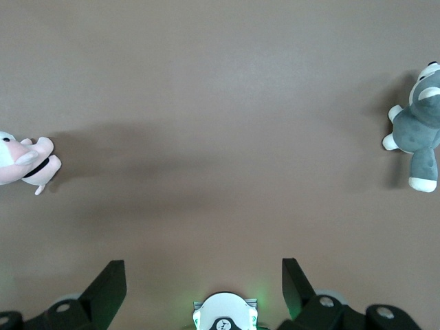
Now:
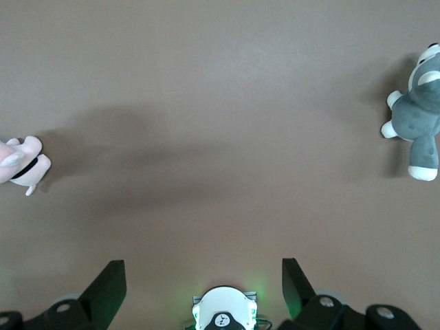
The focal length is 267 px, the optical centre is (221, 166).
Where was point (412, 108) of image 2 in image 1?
[413, 122]
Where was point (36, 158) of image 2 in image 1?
[47, 158]
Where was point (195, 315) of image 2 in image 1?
[196, 320]
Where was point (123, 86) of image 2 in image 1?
[135, 92]
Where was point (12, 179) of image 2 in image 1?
[23, 177]
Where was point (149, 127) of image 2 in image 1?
[158, 132]
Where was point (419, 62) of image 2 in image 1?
[419, 78]
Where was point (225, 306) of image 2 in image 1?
[226, 312]
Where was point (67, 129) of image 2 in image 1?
[78, 132]
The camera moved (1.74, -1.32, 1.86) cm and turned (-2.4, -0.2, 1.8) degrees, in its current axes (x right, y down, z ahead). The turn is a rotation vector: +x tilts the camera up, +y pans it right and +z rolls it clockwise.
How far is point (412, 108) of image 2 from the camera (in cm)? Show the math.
Same point in image 1: (413, 122)
Lens distortion: small
Corrected for the turn = (413, 122) rotated by (2.4, 0.2, -1.8) degrees = (414, 104)
Parallax in y = 104 − 108 = -4 px, too small to triangulate
Estimated depth ≈ 56.3 cm
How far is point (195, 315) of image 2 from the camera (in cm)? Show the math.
Same point in image 1: (196, 320)
Lens distortion: small
Corrected for the turn = (196, 320) rotated by (2.4, 0.2, -1.8) degrees = (202, 306)
Parallax in y = 306 − 315 = -9 px, too small to triangulate
Estimated depth ≈ 75.9 cm
